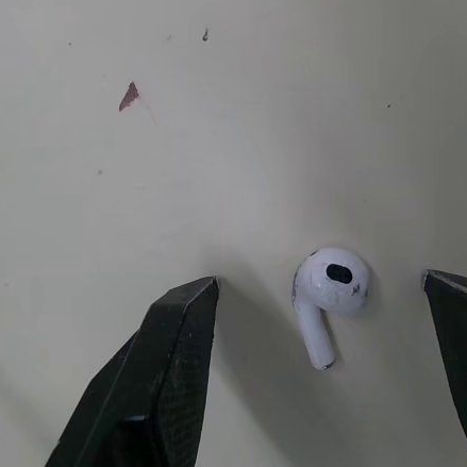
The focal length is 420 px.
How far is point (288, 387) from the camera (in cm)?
10.8
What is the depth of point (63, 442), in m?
0.06
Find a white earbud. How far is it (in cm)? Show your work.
Pixel: (327, 292)
Endpoints: (303, 338), (349, 251)
Size in the image = sqrt((349 - 303)^2 + (338 - 251)^2) = 98 px
Physical size: about 2.4 cm
Distance from the camera = focal length * physical size / size in the image = 420 * 2.4 / 98 = 10.3 cm
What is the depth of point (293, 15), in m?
0.09
